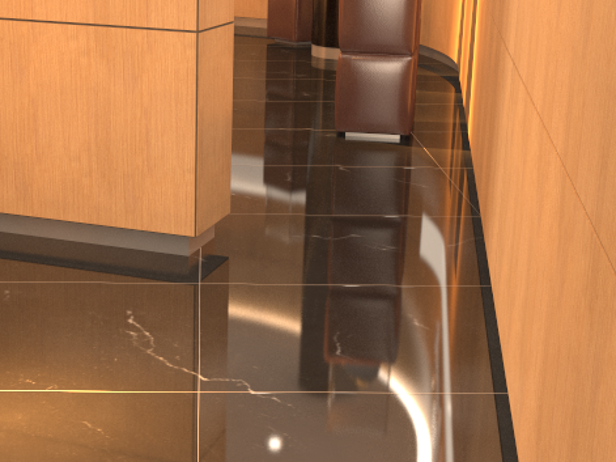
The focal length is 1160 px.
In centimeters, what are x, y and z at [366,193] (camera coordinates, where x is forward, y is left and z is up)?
(591, -30, 19)

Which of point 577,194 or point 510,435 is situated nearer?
point 577,194

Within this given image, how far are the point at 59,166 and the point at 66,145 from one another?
0.10 m

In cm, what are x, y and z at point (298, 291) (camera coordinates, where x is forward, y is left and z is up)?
(443, 4, -23)

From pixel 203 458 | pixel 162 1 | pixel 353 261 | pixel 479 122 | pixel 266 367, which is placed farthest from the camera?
pixel 479 122

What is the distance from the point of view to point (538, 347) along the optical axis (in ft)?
8.84

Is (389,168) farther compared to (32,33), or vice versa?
(389,168)

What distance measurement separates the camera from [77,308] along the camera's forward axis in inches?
164

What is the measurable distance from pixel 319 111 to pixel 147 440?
16.5 feet

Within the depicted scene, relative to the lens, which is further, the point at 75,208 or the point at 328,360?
the point at 75,208

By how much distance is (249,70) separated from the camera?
31.8ft

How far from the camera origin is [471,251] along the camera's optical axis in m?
5.01

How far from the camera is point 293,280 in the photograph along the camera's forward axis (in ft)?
14.9

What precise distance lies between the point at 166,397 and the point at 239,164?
10.1 feet

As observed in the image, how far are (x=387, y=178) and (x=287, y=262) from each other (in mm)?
1591

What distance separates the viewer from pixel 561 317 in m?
2.33

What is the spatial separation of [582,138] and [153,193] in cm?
276

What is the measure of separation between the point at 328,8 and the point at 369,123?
3493 millimetres

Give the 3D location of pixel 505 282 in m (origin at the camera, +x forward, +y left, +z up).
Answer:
(3.68, -0.62, -0.16)

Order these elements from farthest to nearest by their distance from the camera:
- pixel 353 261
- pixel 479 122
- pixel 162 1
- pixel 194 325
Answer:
pixel 479 122
pixel 353 261
pixel 162 1
pixel 194 325

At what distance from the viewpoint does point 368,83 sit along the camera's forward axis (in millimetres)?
7067

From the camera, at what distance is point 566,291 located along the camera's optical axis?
2276 millimetres

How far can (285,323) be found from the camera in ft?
13.4
